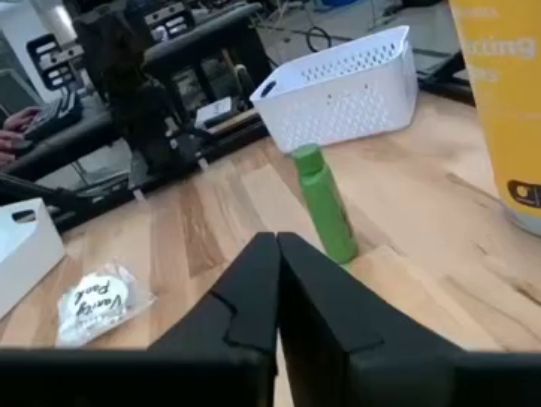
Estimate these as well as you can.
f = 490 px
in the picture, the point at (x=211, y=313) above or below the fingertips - Below.
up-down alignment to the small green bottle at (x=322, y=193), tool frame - 0.091 meters down.
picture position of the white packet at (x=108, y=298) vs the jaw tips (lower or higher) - Lower.
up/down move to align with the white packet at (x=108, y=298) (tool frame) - 0.217 meters down.
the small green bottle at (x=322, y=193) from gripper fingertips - 0.264 meters.
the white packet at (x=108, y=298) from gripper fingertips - 0.380 meters.
